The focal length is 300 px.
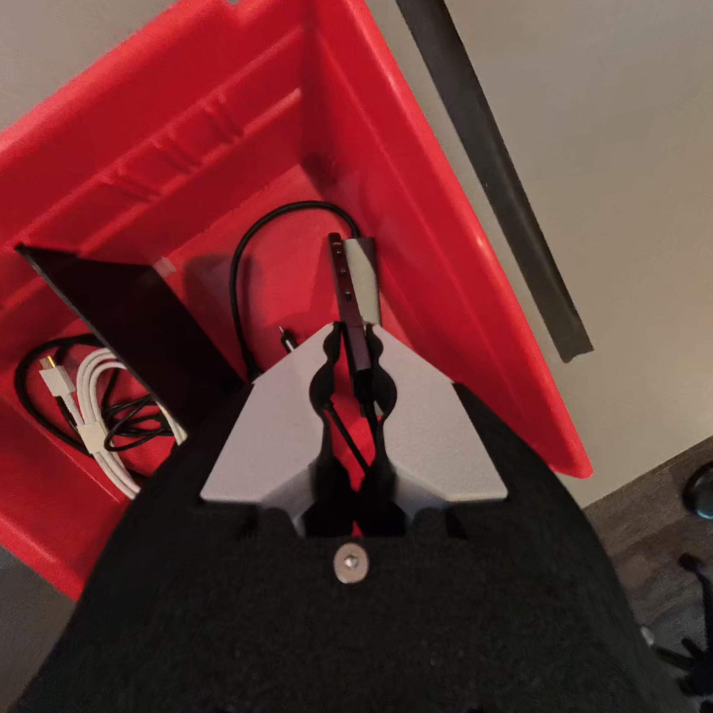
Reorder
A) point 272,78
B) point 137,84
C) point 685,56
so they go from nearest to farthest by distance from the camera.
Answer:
1. point 137,84
2. point 272,78
3. point 685,56

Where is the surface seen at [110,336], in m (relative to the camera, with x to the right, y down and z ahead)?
(-0.107, -0.009, 0.131)

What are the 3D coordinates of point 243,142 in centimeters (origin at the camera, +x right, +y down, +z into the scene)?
(-5.2, -9.9, 13.8)

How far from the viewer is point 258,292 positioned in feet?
0.653

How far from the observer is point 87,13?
0.159 meters

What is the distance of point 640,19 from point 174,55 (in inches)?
10.42

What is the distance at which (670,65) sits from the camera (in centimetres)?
18.5

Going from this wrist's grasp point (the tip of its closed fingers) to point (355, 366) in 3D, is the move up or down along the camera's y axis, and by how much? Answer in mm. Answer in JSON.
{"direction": "down", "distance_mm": 19}

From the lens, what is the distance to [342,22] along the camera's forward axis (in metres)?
0.091

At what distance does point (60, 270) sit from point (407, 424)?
0.154 m

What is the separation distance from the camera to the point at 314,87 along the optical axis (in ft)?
0.424

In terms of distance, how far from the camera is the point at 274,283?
7.80 inches

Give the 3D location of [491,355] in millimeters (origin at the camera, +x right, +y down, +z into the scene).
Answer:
(63, 0, 139)

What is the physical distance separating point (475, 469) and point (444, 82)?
221 millimetres

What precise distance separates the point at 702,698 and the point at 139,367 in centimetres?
215.0

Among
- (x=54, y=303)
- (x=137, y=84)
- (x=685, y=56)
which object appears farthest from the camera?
(x=685, y=56)

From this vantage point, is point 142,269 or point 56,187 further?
point 142,269

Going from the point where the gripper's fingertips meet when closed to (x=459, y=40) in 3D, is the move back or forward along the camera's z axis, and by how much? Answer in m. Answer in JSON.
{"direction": "forward", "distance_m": 0.022}

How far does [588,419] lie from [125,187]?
1.079 ft

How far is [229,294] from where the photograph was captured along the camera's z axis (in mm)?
191

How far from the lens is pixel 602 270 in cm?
21.4

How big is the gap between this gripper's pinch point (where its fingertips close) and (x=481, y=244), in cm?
7.0

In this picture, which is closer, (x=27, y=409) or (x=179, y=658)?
(x=179, y=658)

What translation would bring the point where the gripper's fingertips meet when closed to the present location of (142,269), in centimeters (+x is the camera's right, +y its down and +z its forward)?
(-12.6, -3.6, 2.4)

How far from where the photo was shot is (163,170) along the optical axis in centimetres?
12.6

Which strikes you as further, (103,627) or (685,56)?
(685,56)
